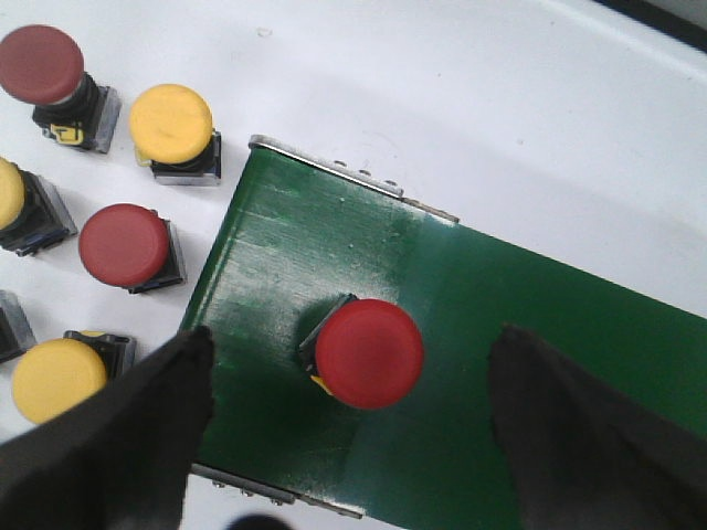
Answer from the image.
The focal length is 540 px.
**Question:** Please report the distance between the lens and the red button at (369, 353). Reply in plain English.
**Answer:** That's 7.4 inches.

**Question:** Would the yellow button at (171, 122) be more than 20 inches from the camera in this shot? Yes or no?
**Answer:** no

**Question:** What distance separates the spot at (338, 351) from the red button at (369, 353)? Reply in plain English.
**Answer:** I get 0.4 inches.

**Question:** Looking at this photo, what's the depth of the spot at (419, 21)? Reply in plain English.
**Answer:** The spot at (419, 21) sits about 14.3 inches away.

